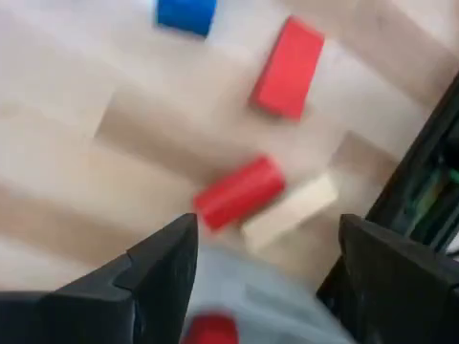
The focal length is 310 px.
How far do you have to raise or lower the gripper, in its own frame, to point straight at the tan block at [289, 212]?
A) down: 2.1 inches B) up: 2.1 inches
A
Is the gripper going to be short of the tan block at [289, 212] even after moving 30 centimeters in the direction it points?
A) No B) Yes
A
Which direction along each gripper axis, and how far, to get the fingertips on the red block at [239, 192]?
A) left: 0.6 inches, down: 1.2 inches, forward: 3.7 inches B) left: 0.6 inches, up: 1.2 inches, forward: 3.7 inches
A
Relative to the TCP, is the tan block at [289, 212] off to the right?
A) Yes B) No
A
